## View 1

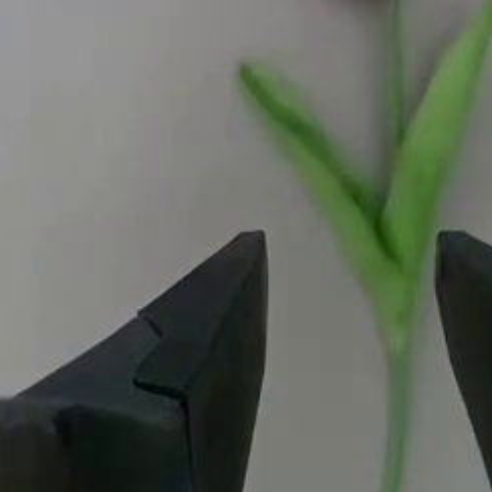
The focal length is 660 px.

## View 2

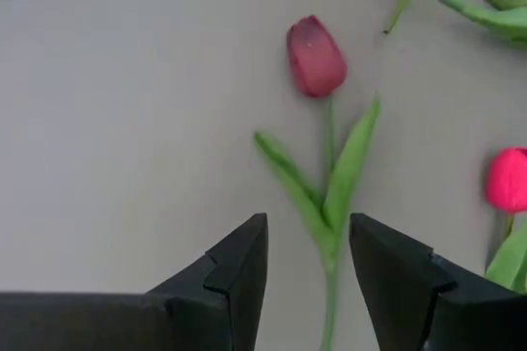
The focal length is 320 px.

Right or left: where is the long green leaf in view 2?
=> right
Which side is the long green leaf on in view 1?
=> right
